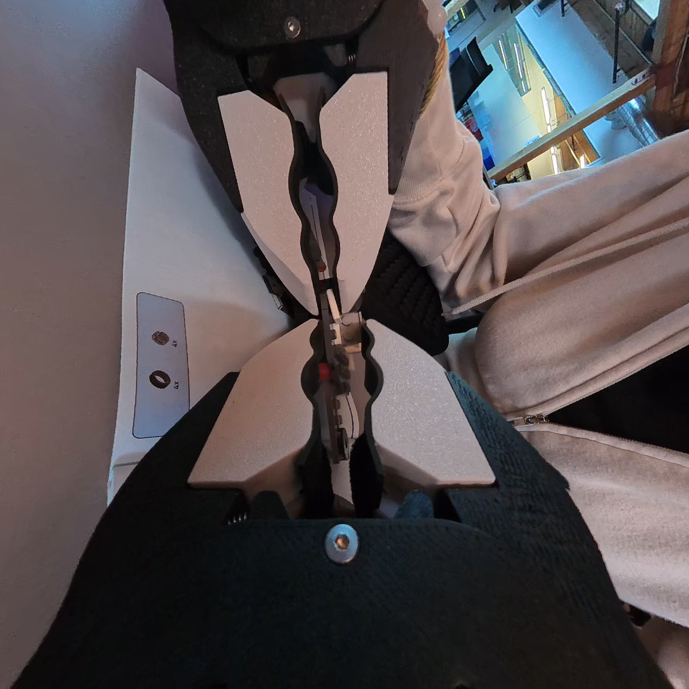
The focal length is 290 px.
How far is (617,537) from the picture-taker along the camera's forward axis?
0.635ft

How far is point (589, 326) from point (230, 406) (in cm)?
27.2

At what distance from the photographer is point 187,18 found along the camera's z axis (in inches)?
3.98

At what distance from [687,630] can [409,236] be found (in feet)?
1.157

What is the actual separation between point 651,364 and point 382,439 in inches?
9.90

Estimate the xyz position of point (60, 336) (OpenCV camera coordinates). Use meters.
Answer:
(-0.090, -0.003, 0.091)

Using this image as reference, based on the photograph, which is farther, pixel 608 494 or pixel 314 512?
pixel 608 494

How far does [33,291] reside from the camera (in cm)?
9.0

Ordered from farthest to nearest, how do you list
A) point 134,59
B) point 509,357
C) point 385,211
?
point 509,357
point 134,59
point 385,211

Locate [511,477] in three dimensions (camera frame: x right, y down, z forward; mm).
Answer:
(37, 29, 64)

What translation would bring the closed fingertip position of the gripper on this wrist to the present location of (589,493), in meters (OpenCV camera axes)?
(0.173, 0.115, 0.060)

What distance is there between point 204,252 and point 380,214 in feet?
0.286

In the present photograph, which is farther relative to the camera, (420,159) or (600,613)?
(420,159)

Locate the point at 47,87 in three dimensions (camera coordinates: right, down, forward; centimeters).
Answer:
(-11.6, -10.0, 11.2)

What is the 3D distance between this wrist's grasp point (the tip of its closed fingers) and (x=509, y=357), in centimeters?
18.9

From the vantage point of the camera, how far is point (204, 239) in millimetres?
145

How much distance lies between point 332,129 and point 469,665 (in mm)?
145

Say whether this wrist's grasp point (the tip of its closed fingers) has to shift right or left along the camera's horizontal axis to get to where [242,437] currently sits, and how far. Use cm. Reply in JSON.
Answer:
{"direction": "left", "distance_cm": 2.5}

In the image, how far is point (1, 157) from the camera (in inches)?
3.72

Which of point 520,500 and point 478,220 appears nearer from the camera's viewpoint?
point 520,500

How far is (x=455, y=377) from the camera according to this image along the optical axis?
9.2 cm

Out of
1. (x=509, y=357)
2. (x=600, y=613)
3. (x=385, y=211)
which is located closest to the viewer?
(x=600, y=613)

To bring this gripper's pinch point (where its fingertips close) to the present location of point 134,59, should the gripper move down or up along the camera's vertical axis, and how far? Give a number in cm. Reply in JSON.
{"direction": "up", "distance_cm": 13.6}

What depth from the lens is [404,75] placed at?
10.4cm

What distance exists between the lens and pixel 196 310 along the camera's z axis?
12.9 cm

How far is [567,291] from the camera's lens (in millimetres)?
244

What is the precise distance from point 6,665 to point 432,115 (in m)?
0.291
